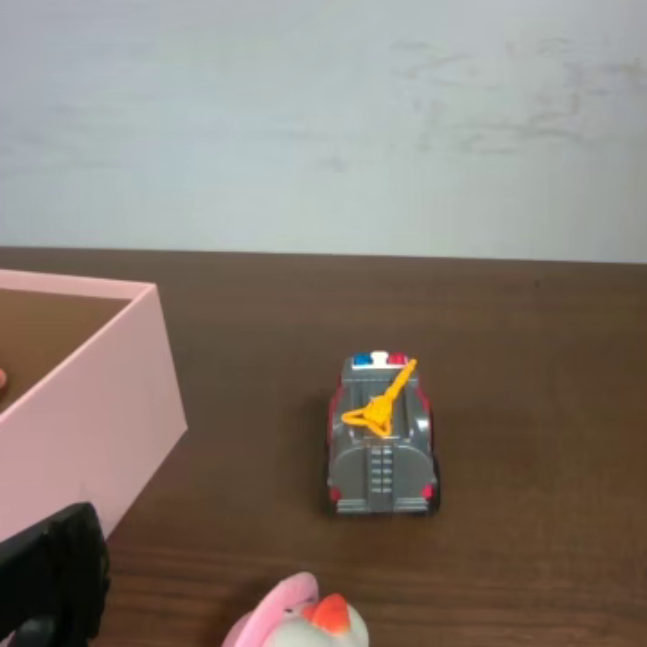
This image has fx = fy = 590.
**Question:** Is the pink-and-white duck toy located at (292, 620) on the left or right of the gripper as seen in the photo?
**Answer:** Left.

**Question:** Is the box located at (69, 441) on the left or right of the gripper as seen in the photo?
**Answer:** Left.

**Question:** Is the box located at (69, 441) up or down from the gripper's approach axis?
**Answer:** Down.

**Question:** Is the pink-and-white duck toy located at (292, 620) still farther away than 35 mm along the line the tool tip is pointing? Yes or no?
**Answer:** Yes.

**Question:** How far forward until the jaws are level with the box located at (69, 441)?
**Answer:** 141 mm.

